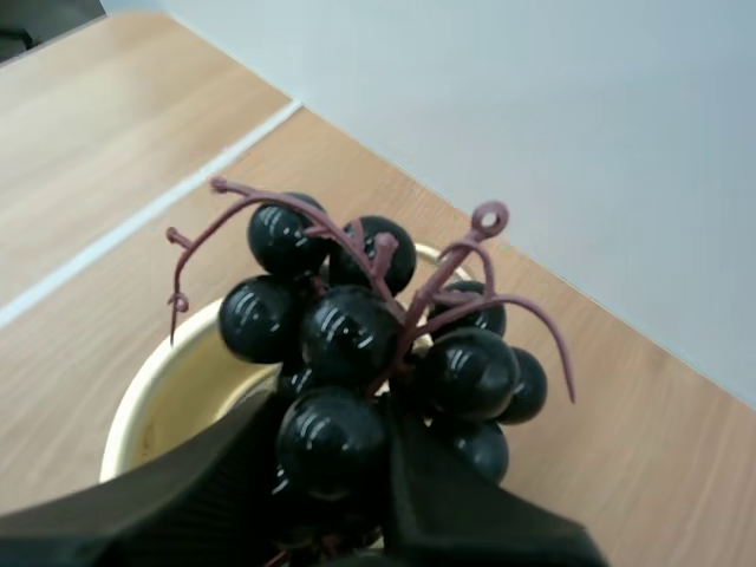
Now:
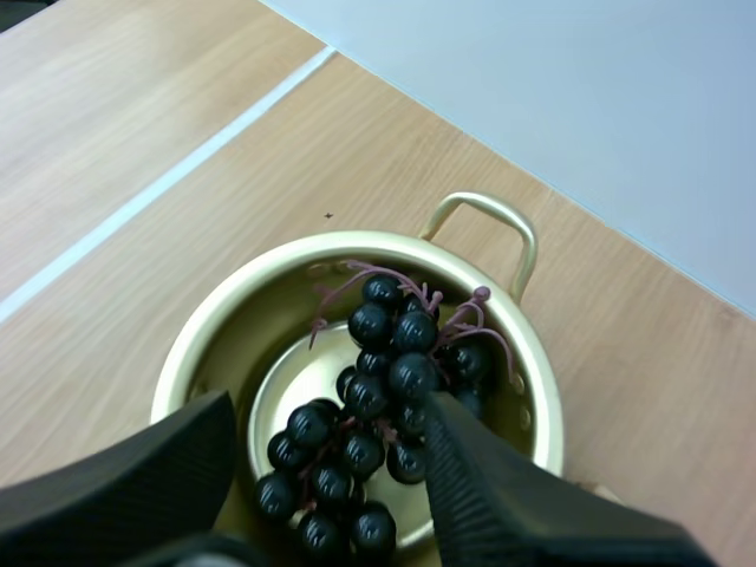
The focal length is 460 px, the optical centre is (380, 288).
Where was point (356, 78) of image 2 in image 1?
[319, 131]
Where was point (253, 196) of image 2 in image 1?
[217, 240]
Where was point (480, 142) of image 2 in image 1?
[434, 192]
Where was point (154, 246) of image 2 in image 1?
[116, 287]
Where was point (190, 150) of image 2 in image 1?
[157, 195]
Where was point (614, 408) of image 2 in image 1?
[557, 444]
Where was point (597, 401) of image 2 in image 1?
[540, 438]
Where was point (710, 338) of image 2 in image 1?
[644, 377]
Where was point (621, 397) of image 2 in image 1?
[564, 434]
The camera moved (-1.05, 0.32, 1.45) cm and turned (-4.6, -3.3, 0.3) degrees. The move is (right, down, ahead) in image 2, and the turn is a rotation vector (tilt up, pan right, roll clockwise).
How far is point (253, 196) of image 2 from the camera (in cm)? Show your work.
In image 1: (217, 240)
Lens distortion: small
With the camera's turn undone = (217, 240) rotated by (4.6, 3.3, -0.3) degrees = (244, 204)
Parallax in x = 244 - 253 = -9 px, too small to triangulate
Estimated depth ~ 31.0 cm
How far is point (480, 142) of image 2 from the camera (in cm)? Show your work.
In image 1: (434, 192)
Lens distortion: small
With the camera's turn undone = (434, 192) rotated by (4.6, 3.3, -0.3) degrees = (462, 151)
Parallax in x = 462 - 480 = -18 px
Pixels from centre = 462 - 380 = 82 px
Depth = (focal length * move right - pixels from centre * move ahead) / parallax = (460 * (-1.05) - 82 * 1.45) / (-18) = (-483 - 118.9) / (-18) = -601.9 / (-18) = 33.4 cm
